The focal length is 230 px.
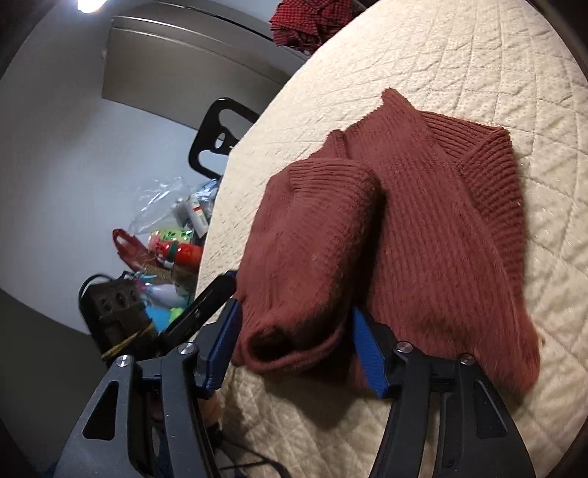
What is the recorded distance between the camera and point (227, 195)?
51.3 cm

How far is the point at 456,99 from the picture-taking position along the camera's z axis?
0.10m

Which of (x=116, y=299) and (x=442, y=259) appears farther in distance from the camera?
(x=116, y=299)

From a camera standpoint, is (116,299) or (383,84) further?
(383,84)

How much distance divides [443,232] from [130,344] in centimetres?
17.5

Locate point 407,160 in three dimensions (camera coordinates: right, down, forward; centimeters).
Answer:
(6.5, -4.9, 11.0)

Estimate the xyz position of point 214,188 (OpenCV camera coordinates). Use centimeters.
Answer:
(-25.1, -19.1, 69.2)

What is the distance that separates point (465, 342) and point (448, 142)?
0.325 feet

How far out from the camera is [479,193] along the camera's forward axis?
0.238 feet

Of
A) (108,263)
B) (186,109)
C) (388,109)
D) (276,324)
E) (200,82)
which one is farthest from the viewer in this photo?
(186,109)

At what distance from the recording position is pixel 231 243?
14.20 inches

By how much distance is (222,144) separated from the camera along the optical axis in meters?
0.82

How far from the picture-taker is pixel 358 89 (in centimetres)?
19.7

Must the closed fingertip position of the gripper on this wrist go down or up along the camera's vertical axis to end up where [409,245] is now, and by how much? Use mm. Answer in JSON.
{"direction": "up", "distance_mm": 37}

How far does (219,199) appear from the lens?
0.57 meters

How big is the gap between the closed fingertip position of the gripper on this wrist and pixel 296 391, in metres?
0.07

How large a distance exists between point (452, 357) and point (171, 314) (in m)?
0.64

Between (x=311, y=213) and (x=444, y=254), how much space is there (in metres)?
0.07

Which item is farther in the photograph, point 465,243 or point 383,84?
point 383,84

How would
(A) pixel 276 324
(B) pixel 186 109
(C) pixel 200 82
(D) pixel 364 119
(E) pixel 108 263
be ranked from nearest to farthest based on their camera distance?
(A) pixel 276 324, (D) pixel 364 119, (E) pixel 108 263, (C) pixel 200 82, (B) pixel 186 109

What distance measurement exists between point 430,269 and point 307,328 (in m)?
0.06

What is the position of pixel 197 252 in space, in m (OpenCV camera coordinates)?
(-0.252, 0.012, 0.569)

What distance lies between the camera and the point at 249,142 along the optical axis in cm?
52.2

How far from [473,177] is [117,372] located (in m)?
0.16

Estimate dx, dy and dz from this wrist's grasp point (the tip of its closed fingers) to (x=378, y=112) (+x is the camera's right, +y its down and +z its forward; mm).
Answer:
(67, -143, 17)

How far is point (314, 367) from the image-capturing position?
13.0 cm

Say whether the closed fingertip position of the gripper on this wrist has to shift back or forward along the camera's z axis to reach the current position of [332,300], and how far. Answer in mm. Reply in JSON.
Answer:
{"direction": "back", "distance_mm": 34}
